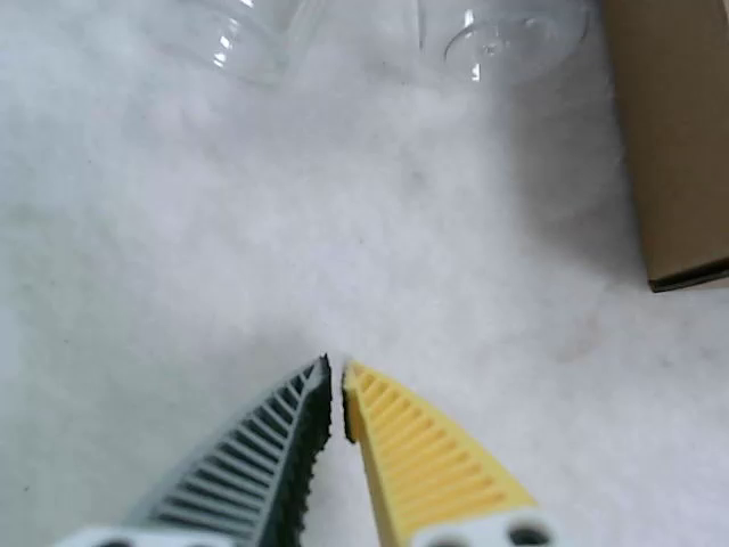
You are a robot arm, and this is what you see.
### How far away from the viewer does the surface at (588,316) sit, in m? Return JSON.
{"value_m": 0.160}

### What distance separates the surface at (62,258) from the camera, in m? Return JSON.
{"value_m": 0.178}

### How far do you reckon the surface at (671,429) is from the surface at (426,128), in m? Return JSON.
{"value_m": 0.120}

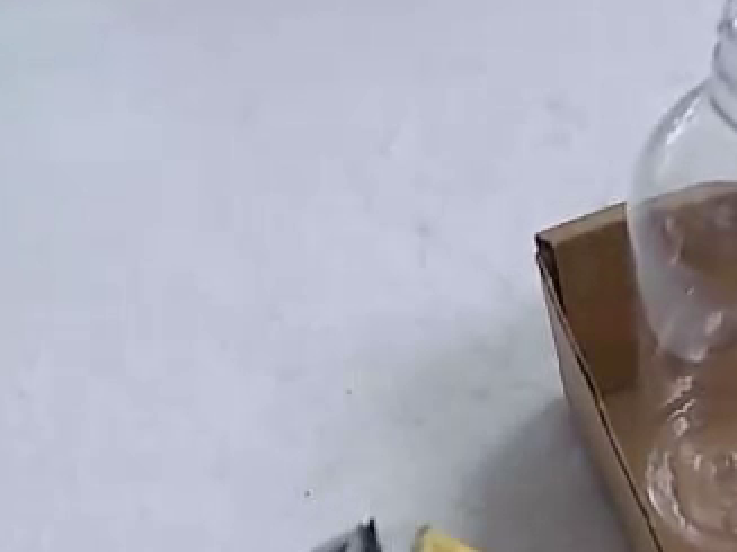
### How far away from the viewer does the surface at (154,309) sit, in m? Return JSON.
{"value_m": 0.340}

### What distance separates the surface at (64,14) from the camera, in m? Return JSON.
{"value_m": 0.470}

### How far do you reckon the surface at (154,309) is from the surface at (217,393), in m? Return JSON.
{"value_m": 0.046}

